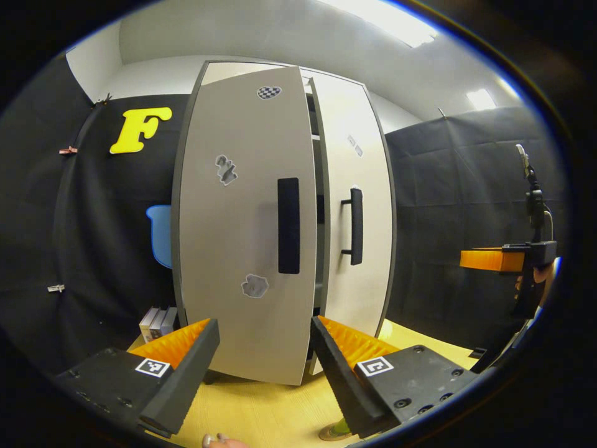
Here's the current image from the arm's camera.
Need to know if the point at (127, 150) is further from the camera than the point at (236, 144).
Yes
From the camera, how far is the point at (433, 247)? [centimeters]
About 98.6 centimeters
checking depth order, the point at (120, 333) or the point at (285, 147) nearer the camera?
The point at (285, 147)
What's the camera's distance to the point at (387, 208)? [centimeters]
About 44.4 centimeters
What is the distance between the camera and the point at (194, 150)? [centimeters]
About 29.2 centimeters
